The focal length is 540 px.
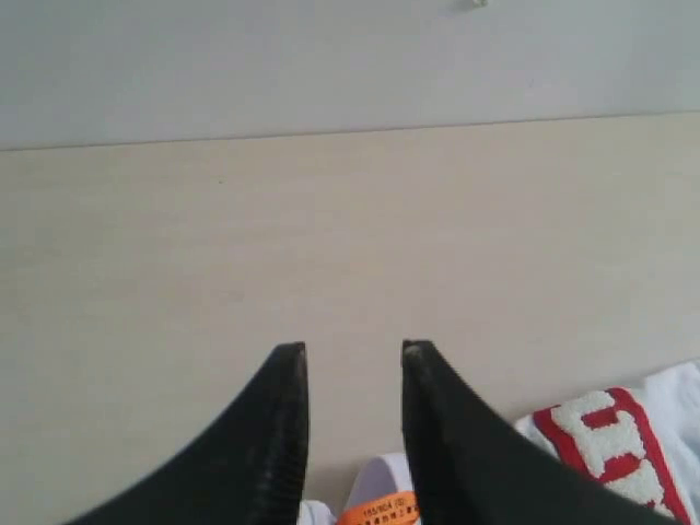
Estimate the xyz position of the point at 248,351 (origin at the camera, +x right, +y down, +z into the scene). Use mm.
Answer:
(-65, 75, 356)

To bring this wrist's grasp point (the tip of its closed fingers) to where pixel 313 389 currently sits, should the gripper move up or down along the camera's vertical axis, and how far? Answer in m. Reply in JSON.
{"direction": "down", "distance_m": 0.066}

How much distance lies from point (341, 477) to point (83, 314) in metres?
0.195

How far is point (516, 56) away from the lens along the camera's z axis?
457 millimetres

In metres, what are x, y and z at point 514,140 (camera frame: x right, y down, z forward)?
(0.161, -0.095, 0.523)

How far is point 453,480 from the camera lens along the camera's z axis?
0.071 meters

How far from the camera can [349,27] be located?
393 millimetres

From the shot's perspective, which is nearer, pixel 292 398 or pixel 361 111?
pixel 292 398

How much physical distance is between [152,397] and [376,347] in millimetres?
147

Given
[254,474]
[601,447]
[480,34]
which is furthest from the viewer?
[480,34]

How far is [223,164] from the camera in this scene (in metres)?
0.446

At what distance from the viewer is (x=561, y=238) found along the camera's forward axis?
0.458 metres

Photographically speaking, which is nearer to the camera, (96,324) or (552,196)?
(96,324)

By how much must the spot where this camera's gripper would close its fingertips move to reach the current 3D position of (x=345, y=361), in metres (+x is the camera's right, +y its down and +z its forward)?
(-0.004, 0.051, 0.243)

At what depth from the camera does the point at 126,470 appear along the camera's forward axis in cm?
30.5

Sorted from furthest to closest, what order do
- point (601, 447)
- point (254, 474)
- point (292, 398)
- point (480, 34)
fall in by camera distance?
point (480, 34), point (601, 447), point (292, 398), point (254, 474)

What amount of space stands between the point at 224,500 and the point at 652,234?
503 millimetres

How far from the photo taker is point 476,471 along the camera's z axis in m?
0.069

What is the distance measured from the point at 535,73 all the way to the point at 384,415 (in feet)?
1.064

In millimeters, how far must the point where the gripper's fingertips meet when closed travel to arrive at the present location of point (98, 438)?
254

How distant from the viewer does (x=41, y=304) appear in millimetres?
353

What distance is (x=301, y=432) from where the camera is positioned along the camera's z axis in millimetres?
104

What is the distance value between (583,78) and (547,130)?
0.059 m

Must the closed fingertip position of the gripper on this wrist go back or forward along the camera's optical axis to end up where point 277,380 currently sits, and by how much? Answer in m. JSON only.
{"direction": "back", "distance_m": 0.023}

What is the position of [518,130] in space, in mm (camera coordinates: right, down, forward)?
(168, -106, 532)

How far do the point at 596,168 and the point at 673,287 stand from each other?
131 millimetres

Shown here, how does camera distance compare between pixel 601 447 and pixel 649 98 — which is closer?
pixel 601 447
